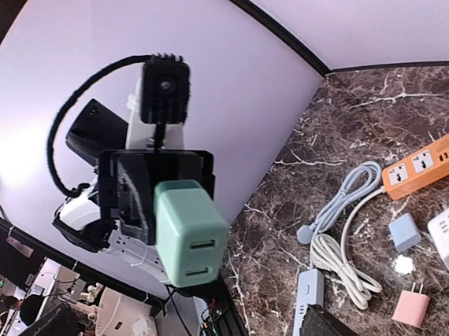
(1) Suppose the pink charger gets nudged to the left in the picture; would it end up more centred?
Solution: yes
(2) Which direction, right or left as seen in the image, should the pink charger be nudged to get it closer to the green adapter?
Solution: left
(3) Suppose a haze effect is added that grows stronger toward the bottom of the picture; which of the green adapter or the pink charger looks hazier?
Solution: the pink charger
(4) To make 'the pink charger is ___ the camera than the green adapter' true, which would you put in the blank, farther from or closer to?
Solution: farther from
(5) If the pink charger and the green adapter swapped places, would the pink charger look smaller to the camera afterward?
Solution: no
